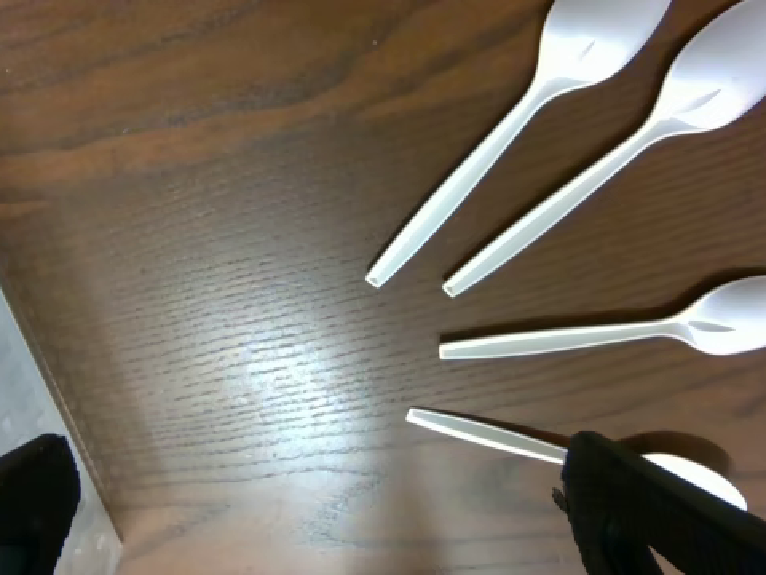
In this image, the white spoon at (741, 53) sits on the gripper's right.
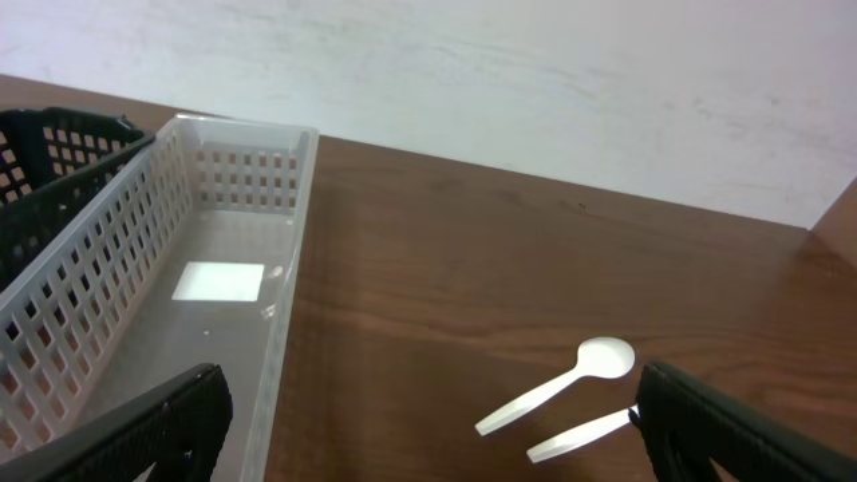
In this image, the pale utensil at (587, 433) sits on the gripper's right.
